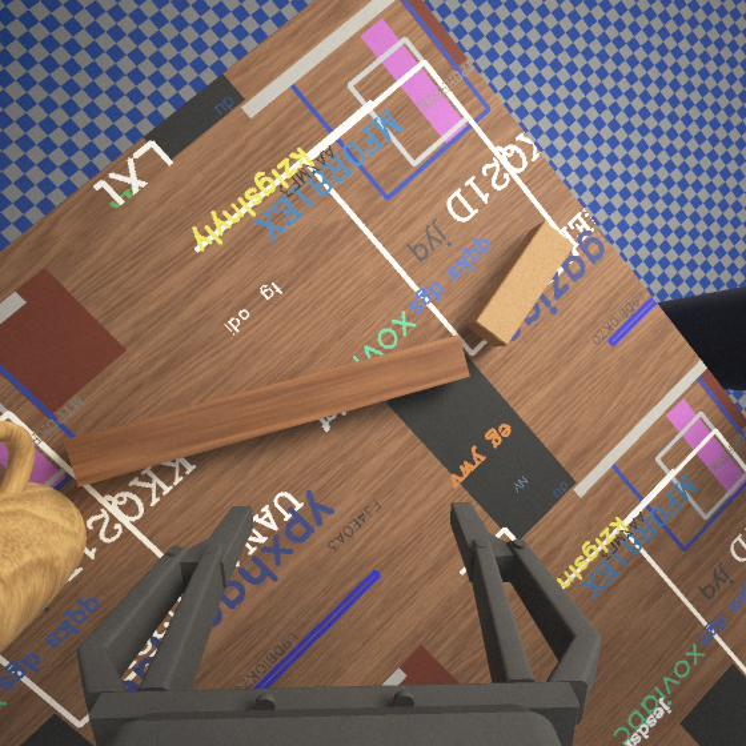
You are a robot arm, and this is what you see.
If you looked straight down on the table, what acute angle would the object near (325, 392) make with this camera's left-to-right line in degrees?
15
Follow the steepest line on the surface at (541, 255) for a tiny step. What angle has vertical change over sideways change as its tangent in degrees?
0
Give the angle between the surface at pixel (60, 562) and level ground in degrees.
83
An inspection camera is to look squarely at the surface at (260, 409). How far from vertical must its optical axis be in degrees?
0
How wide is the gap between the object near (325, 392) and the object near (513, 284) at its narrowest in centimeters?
1.2
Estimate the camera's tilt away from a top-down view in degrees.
8
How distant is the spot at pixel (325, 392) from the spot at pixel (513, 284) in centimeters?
13.0
